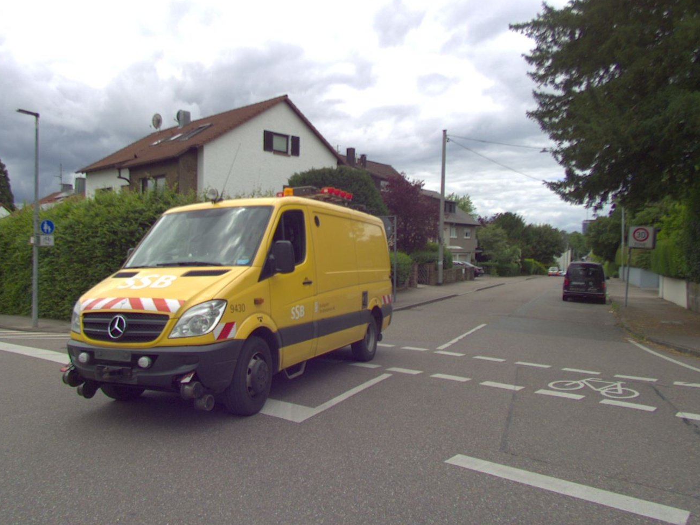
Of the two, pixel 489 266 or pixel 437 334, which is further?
pixel 489 266

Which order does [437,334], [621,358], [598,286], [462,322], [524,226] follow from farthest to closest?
1. [524,226]
2. [598,286]
3. [462,322]
4. [437,334]
5. [621,358]

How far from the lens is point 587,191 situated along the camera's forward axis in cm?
1406

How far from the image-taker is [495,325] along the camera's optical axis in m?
15.5

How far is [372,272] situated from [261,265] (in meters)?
3.26

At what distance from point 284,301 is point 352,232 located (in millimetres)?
2470

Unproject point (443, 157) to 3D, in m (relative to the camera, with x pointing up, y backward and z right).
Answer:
(6.06, -32.66, 5.46)

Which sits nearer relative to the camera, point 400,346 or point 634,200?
point 400,346

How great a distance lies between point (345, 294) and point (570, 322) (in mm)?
12171

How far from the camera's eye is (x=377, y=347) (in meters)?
9.02

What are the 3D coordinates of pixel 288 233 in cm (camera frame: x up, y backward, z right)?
(32, -599, -70)

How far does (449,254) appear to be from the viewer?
115ft

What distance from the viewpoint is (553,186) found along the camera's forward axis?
14.3m

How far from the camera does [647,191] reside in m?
13.9

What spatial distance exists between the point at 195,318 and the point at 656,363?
827 centimetres

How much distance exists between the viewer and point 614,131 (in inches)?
485

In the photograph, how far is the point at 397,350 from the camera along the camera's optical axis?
1021 centimetres

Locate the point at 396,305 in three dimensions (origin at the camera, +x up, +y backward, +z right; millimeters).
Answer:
(-747, -9770, 809)

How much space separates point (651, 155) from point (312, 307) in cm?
1200

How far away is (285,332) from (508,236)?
70696 millimetres

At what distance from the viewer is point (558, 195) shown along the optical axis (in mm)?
14267

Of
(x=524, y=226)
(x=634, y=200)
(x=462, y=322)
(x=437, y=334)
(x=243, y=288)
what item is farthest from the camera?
(x=524, y=226)

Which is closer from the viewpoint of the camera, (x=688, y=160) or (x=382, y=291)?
(x=382, y=291)
